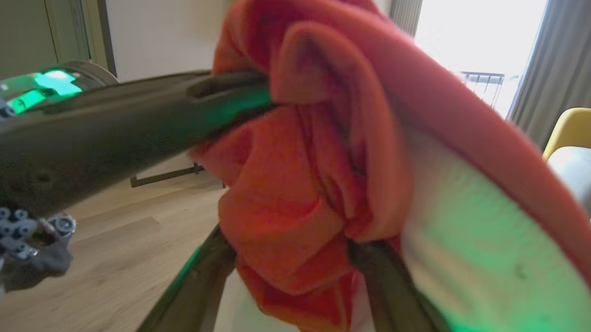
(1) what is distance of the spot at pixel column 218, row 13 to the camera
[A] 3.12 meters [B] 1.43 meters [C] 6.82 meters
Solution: B
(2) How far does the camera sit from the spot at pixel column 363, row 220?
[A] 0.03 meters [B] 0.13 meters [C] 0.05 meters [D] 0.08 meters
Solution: D
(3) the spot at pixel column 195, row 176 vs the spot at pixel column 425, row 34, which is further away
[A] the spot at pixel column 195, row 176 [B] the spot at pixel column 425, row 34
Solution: B
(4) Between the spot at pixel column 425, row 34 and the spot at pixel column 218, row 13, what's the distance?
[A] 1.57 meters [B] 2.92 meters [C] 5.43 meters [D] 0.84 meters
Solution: B
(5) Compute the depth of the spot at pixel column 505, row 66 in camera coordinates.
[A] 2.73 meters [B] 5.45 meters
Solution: A
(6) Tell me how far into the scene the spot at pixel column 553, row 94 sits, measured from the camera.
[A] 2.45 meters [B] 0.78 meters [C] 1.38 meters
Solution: A
